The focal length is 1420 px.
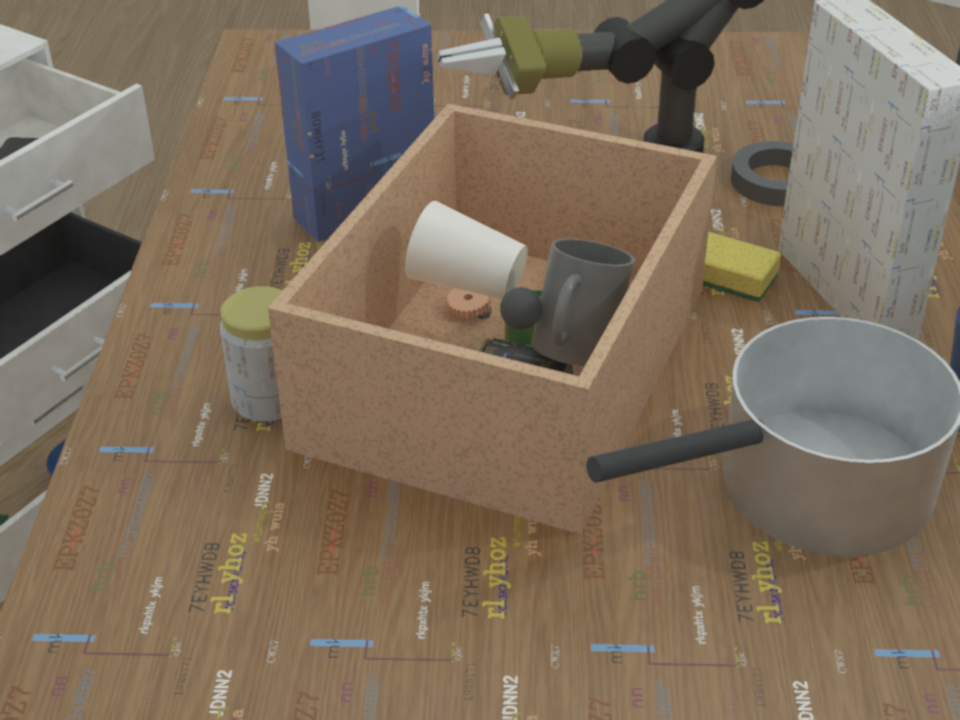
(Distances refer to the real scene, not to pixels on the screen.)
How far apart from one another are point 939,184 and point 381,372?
0.566 m

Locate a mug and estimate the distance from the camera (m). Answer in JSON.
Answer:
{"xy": [580, 298], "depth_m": 1.308}

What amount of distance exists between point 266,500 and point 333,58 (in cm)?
49.9

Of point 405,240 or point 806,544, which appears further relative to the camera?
point 405,240

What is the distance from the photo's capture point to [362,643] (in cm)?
118.2

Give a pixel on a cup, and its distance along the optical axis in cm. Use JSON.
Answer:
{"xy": [463, 254], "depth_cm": 138.2}

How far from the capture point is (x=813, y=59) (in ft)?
4.792

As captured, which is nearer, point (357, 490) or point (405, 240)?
point (357, 490)

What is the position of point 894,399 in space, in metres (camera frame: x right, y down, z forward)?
(0.394, 0.038, 1.353)

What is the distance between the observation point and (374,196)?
4.607ft

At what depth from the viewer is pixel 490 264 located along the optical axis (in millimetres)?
1379

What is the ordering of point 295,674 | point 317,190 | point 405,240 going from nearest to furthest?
1. point 295,674
2. point 405,240
3. point 317,190

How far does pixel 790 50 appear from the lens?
201.0 cm

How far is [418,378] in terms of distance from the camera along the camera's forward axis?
1.241 m

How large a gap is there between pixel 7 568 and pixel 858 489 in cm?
156.1

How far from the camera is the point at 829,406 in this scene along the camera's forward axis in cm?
139.5

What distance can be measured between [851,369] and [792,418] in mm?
75

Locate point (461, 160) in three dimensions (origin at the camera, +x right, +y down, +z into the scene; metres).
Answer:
(-0.020, -0.220, 1.572)

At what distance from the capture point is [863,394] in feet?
4.505
